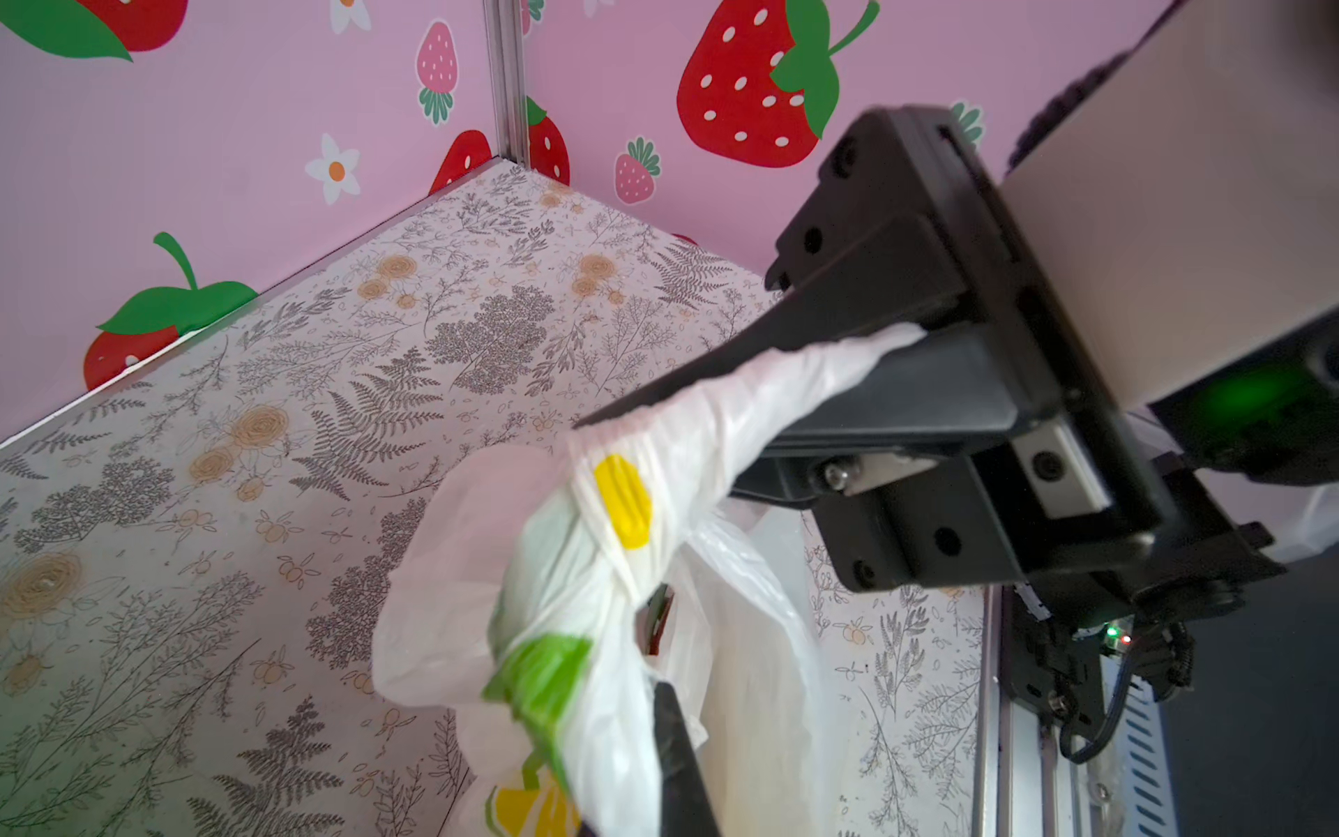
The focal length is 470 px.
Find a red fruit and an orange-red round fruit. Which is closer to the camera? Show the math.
Red fruit: pixel (760, 88), depth ≈ 52.1 cm
Orange-red round fruit: pixel (118, 350), depth ≈ 40.4 cm
Comparison: 40.4 < 52.1
Answer: orange-red round fruit
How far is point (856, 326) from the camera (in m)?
0.087
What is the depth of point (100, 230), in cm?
36.5
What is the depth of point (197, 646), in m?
0.295
